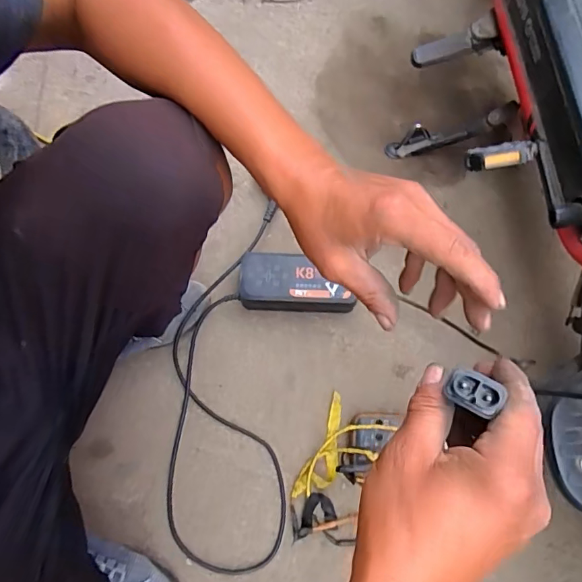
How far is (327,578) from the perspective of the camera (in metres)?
0.592

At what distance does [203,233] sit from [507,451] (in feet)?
0.803

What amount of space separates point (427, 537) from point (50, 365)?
0.324 metres

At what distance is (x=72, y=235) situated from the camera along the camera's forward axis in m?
0.329

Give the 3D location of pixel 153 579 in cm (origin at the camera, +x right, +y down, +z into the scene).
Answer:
(-16.9, 35.6, 56.3)

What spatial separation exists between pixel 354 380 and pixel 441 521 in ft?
1.511

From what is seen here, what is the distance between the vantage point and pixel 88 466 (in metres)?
0.625

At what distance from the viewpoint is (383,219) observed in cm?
26.1

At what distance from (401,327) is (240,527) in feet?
1.177

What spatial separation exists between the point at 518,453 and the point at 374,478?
7.3 cm

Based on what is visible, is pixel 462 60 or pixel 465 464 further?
pixel 462 60

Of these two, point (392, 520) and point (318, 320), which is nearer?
point (392, 520)

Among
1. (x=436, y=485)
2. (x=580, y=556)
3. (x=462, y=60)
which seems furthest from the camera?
(x=462, y=60)

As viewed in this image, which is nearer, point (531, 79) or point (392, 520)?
point (392, 520)

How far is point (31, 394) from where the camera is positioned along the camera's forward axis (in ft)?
1.271

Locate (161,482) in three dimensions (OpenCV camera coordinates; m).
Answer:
(-0.179, 0.265, 0.630)

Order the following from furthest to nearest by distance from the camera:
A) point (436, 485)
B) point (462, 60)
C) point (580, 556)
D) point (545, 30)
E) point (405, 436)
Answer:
point (462, 60) → point (580, 556) → point (545, 30) → point (405, 436) → point (436, 485)

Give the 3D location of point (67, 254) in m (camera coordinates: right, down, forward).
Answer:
(-0.163, -0.027, 0.333)

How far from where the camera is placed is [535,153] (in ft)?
1.730

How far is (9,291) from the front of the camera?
0.352 metres

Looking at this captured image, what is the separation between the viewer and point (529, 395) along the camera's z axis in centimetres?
24.8

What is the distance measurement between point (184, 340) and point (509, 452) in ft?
1.725

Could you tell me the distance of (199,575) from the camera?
58.8cm
